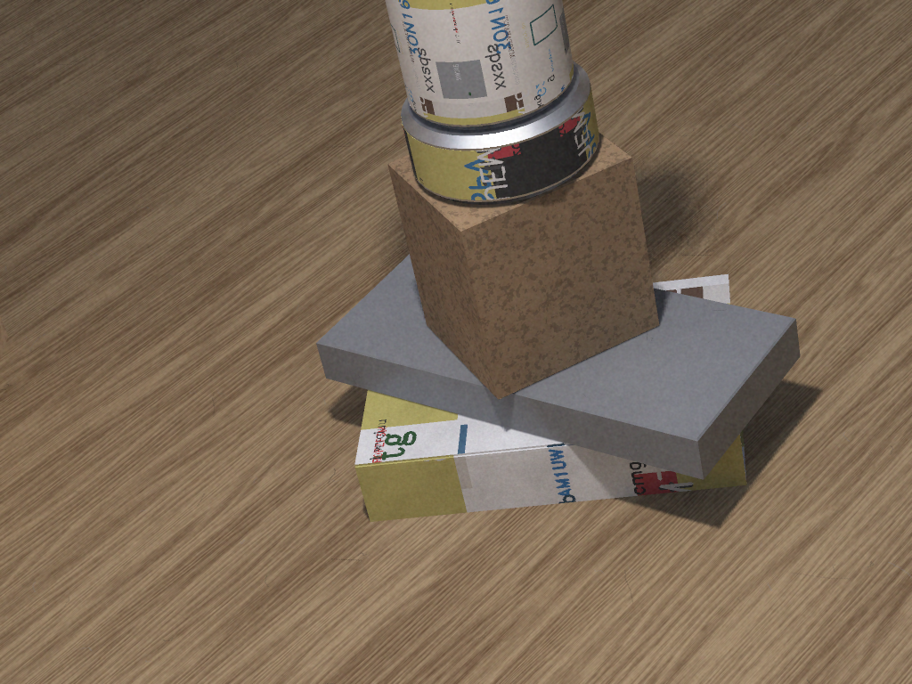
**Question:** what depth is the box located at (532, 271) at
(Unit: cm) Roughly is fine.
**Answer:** About 89 cm.

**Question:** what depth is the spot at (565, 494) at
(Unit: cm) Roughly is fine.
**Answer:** About 94 cm.

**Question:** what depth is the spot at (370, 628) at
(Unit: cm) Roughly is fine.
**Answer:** About 90 cm.

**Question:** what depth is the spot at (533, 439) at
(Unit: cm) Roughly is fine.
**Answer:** About 93 cm.

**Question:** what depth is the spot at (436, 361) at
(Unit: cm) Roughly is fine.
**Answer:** About 95 cm.

